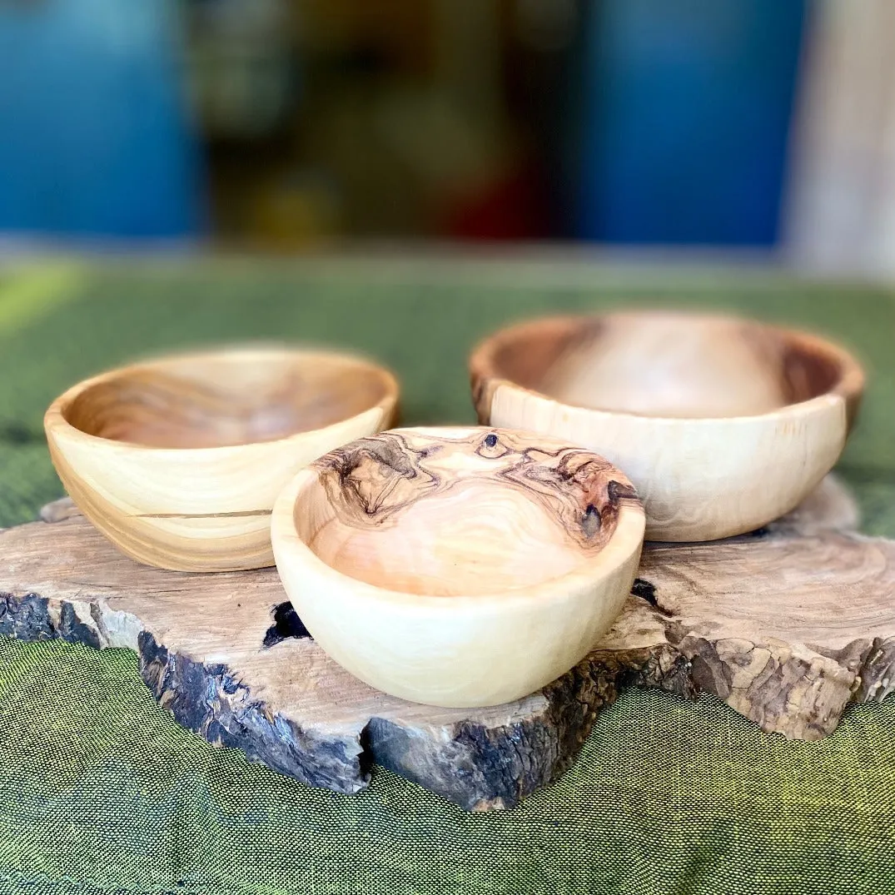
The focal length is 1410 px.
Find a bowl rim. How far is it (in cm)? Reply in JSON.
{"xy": [789, 335], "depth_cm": 54.8}
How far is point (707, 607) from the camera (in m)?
0.450
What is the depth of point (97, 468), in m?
0.440
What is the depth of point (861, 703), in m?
0.445
